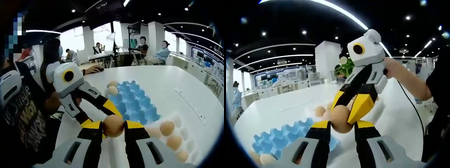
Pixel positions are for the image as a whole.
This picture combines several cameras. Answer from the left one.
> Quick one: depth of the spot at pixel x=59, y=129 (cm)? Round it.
18 cm.
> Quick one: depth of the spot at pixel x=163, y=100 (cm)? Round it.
27 cm.
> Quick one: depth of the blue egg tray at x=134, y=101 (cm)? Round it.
24 cm.
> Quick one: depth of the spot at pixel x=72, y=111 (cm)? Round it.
12 cm.
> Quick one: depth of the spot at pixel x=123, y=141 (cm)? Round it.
13 cm.
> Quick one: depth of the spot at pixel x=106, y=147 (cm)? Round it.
14 cm.
